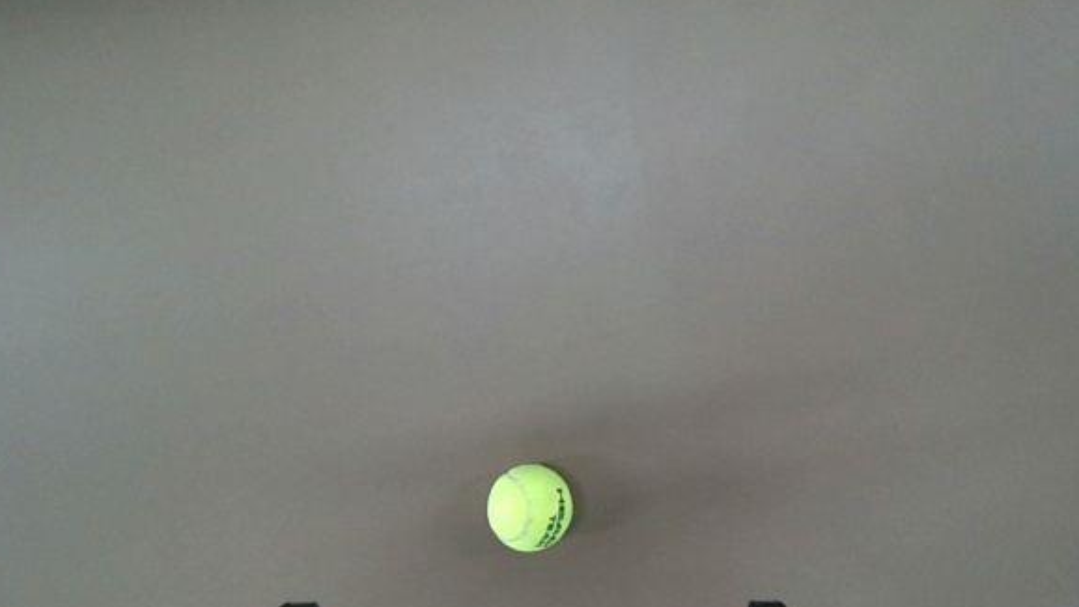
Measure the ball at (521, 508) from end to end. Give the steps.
True span ≈ 6.8 cm
Opposite edges: (486, 508), (574, 508)
Span in pixels = 574 - 486 = 88 px
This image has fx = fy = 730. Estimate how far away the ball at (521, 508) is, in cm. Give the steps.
Depth = focal length · true span / span in pixels = 730 · 6.8 / 88 = 56.4 cm
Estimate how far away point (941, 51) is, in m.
0.538
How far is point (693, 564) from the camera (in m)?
0.589
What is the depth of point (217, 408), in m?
0.580
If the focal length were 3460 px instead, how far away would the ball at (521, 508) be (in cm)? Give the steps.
Depth = focal length · true span / span in pixels = 3460 · 6.8 / 88 = 267.4 cm
